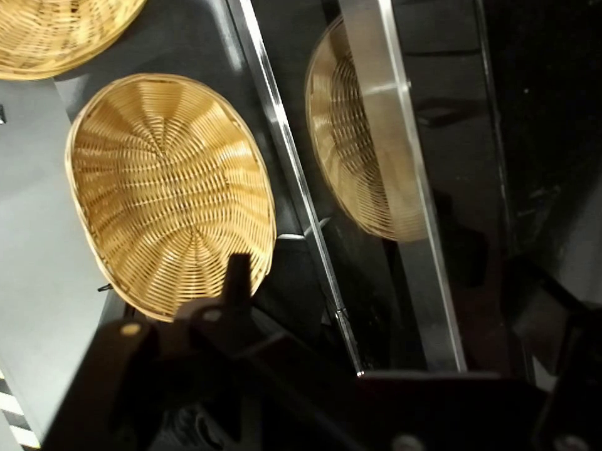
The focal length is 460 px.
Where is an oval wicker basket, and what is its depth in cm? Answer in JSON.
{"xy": [169, 195], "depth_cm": 44.8}
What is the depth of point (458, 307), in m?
0.171
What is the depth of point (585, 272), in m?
0.181
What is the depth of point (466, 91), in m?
0.145
